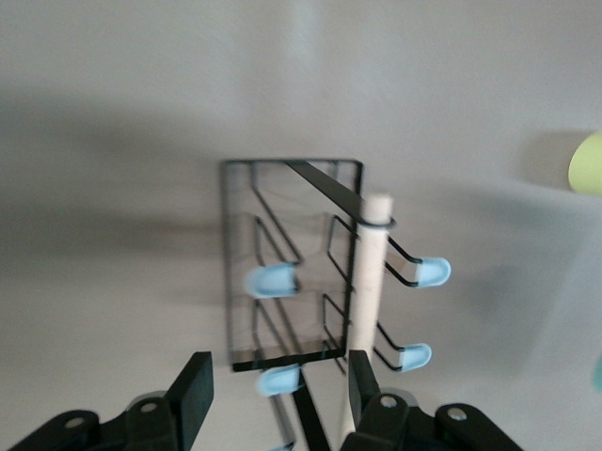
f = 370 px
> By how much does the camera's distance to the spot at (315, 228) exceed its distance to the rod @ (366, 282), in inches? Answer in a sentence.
That's about 8 inches.
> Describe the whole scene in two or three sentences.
A black wire rack with prongs capped in light blue stands next to a pale, upright rod on a plain light grey surface. Two black gripper fingers reach in from the bottom of the view. A yellow-green rounded object and a sliver of something teal are cut off at the right edge.
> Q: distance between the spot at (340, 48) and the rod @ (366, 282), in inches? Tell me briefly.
Around 9 inches.
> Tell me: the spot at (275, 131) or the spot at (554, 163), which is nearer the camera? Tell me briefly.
The spot at (275, 131), I think.
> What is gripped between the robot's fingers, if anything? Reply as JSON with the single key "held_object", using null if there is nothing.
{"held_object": null}
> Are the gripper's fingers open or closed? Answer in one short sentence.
The gripper is open.
